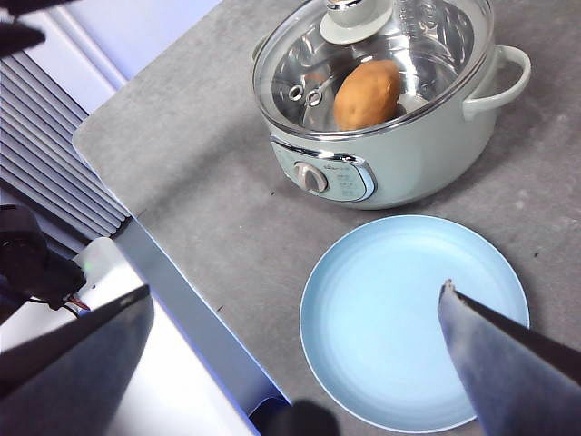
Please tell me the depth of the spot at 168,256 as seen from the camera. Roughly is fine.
54 cm

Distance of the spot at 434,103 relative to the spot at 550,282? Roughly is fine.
19 cm

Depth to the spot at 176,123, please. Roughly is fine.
69 cm

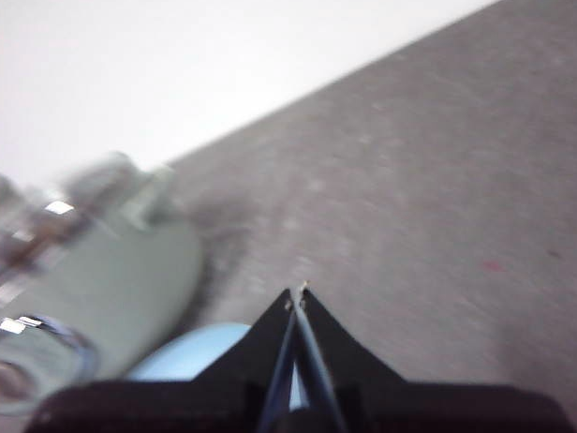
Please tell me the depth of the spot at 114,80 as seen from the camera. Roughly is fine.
80 cm

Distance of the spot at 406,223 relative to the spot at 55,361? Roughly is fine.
29 cm

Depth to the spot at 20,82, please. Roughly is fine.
83 cm

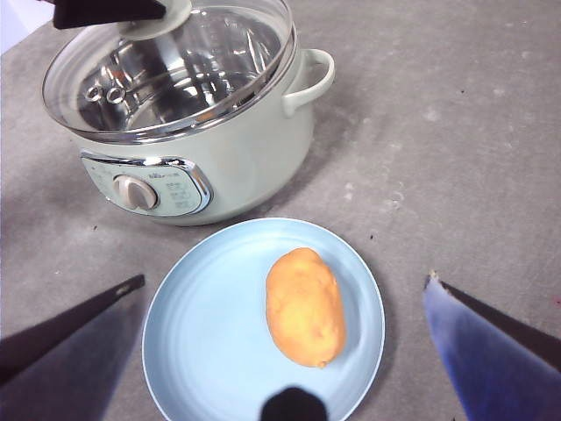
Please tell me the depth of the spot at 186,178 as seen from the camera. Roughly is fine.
34 cm

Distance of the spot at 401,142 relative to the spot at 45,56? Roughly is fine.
65 cm

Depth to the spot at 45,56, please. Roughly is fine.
71 cm

